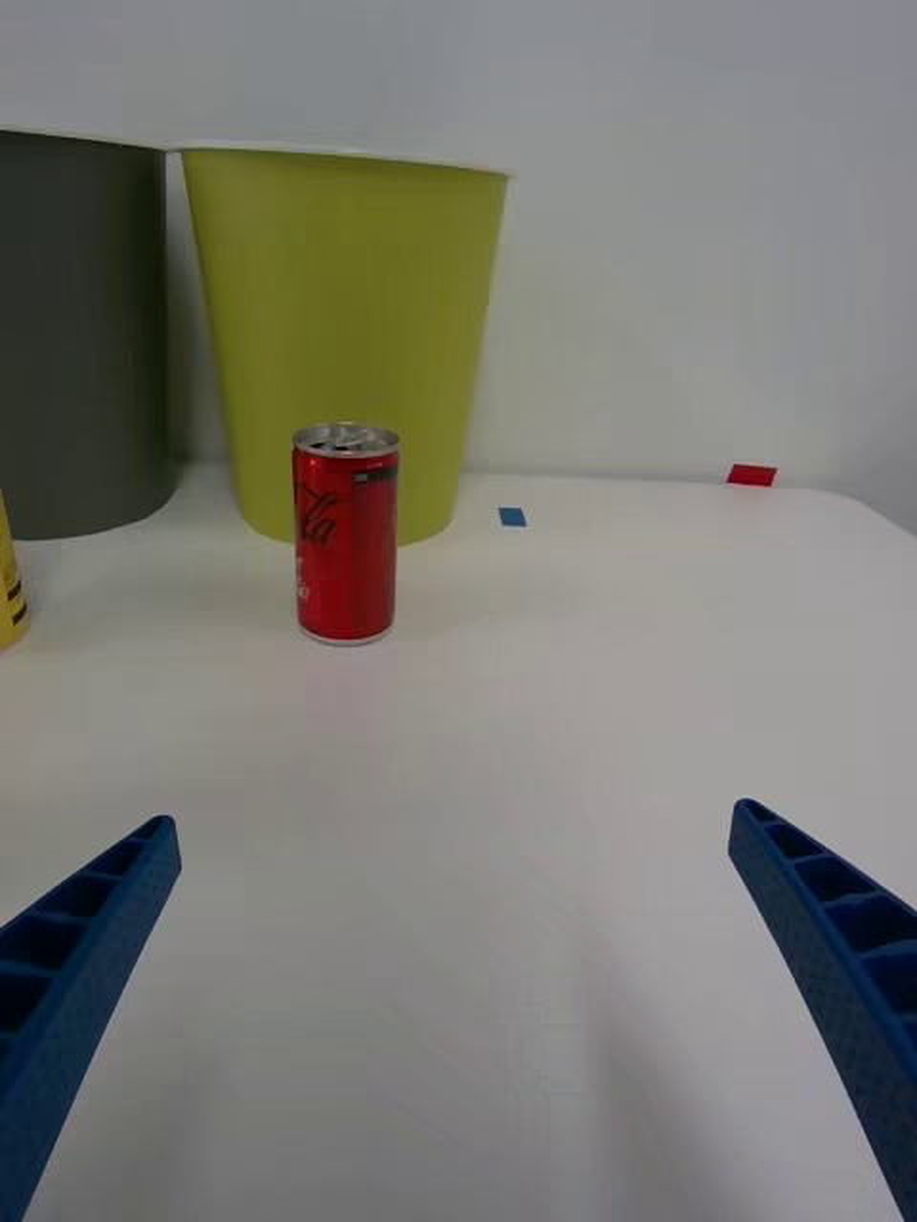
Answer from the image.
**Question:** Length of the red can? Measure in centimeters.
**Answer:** Around 11.1 centimeters

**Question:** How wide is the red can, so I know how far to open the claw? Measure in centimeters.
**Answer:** Around 5.0 centimeters

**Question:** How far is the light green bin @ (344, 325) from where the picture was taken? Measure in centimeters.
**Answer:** Around 42.3 centimeters

